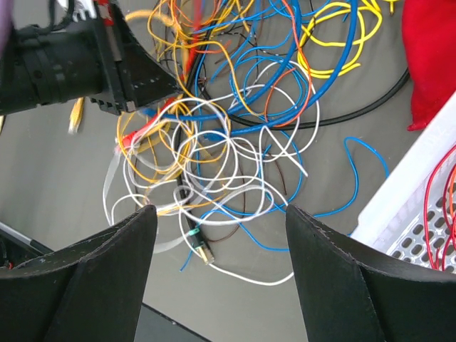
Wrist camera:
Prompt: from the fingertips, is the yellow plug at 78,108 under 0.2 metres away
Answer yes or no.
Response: No

